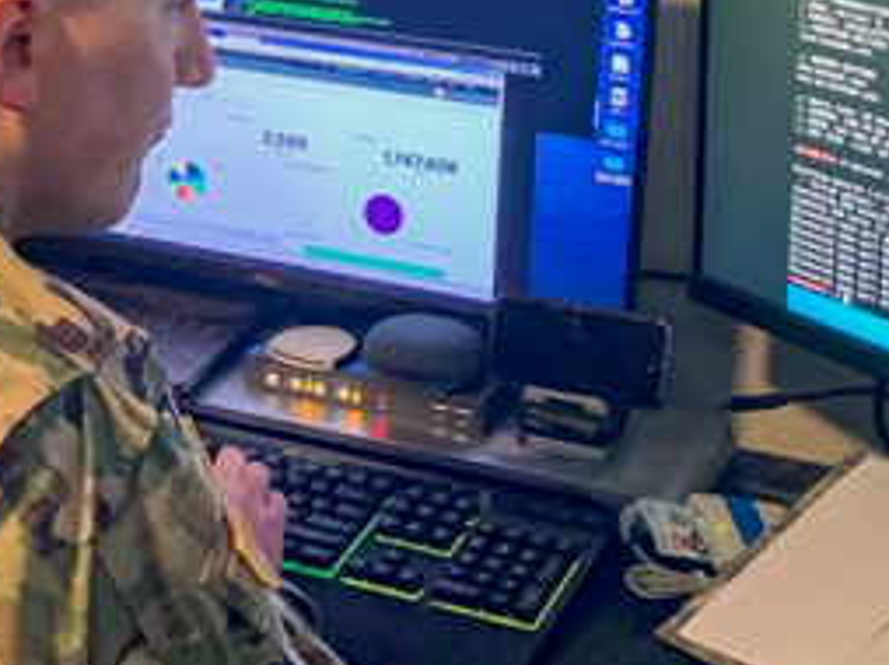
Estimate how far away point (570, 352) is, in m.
1.428
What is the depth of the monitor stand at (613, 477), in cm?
145.8
